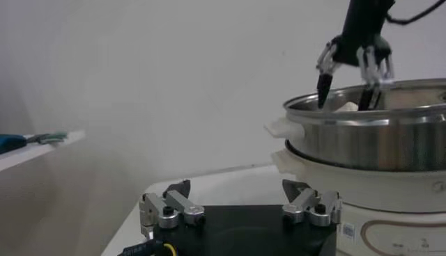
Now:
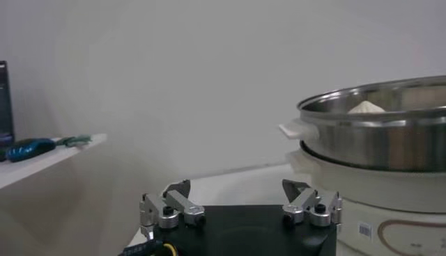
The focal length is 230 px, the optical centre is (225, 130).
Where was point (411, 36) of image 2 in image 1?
[392, 41]
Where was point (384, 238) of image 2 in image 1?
[367, 238]
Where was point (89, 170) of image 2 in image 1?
[66, 170]
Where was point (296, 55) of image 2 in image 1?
[282, 56]
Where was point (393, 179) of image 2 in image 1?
[376, 179]
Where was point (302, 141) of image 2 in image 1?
[287, 141]
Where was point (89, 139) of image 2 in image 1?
[65, 136]
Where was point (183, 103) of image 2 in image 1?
[167, 101]
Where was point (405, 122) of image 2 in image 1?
[388, 121]
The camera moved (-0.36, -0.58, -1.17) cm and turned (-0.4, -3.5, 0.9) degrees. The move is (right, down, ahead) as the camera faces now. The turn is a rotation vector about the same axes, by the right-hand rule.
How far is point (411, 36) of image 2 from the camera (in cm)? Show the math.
In image 1: (392, 41)
Lens distortion: small
Without the rotation = (392, 41) rotated by (0.4, 3.5, -0.9) degrees = (413, 32)
Parallax in y = 32 - 36 = -4 px, too small to triangulate
Depth by eye ~ 62.6 cm
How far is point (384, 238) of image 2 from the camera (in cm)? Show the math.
In image 1: (367, 238)
Lens distortion: small
Without the rotation = (367, 238) rotated by (0.4, 3.5, -0.9) degrees = (388, 238)
Parallax in x = 388 - 384 = 4 px, too small to triangulate
Depth by eye ~ 28.9 cm
